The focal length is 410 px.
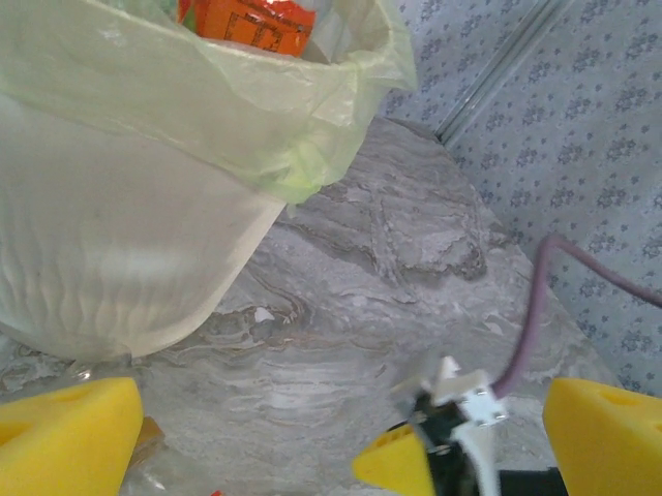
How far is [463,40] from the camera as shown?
0.80 metres

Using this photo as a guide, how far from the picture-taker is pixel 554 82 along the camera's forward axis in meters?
0.80

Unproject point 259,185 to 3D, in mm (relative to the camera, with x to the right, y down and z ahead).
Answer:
(-39, -32, 205)

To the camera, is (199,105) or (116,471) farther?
(199,105)

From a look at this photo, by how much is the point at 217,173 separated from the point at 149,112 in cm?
3.9

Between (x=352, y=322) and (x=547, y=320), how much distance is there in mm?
398

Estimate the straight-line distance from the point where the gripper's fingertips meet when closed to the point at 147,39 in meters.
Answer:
0.12

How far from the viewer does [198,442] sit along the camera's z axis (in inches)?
12.96

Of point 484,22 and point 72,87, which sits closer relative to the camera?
point 72,87

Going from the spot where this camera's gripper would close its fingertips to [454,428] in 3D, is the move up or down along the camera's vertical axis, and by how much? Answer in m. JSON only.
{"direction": "down", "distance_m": 0.052}

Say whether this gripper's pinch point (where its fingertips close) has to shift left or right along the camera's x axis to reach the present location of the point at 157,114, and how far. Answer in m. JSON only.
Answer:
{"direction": "left", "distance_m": 0.068}

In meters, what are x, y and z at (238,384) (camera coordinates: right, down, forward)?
(-0.090, 0.126, 0.374)

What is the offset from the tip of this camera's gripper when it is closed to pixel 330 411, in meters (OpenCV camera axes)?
(-0.007, 0.127, 0.308)

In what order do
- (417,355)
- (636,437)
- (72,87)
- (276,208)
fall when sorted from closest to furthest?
1. (636,437)
2. (72,87)
3. (276,208)
4. (417,355)

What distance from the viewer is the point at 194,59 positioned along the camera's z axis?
5.27 inches

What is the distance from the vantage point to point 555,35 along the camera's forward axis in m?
0.80

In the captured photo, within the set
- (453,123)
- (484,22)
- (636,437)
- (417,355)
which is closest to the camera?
(636,437)

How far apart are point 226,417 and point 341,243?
28.1 centimetres

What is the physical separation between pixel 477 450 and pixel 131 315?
9.07 inches

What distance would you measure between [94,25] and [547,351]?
27.17 inches

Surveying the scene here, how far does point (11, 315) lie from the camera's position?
28.5 cm

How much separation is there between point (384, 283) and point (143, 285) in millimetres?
356

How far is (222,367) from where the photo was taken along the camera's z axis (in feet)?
1.24

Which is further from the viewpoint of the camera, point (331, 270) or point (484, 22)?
point (484, 22)

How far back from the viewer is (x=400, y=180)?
0.74 m

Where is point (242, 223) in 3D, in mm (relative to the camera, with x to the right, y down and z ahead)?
(-54, -14, 235)

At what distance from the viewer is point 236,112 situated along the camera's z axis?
15.1 centimetres
